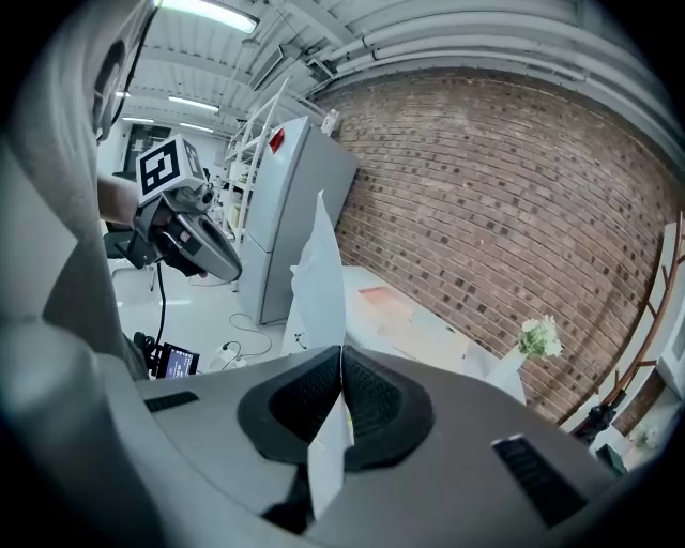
From the camera, how far is the surface at <487, 221>, in inches? Roughly is fine. Use a full sentence.
Answer: From where the picture was taken, the surface at <487, 221> is about 27 in away.
I need to know: is the surface at <222, 173> over 90 in from the camera? Return a boolean.
Answer: True
Please compare the surface at <338, 156> and the surface at <282, 339> and say which is nearer to the camera. Use a full sentence.
Answer: Looking at the surface at <338, 156> and the surface at <282, 339>, the camera sits closer to the surface at <338, 156>.
How far does the camera sit from the surface at <351, 350>, in inches? Roughly is fine. Use a full sentence.
Answer: The surface at <351, 350> sits 4 in from the camera.
Estimate how far from the lens the surface at <253, 355> is. Answer in inches. Roughly is fine. Use a full sentence.
Answer: Measured from the camera, the surface at <253, 355> is 38 in away.
